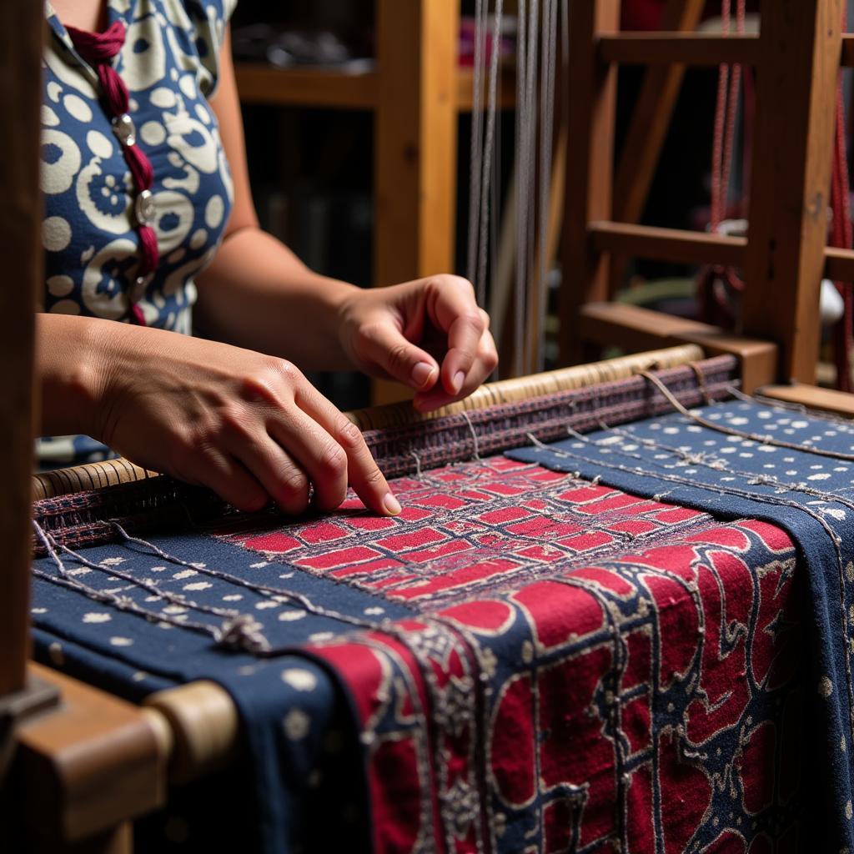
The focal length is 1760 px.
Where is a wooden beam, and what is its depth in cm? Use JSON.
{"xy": [672, 333], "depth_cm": 119.8}
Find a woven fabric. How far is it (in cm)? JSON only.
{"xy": [397, 449], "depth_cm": 95.6}
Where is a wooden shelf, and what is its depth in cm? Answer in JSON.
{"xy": [340, 87], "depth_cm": 177.3}
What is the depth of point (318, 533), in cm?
86.1
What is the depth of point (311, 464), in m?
0.856
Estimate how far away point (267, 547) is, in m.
0.843
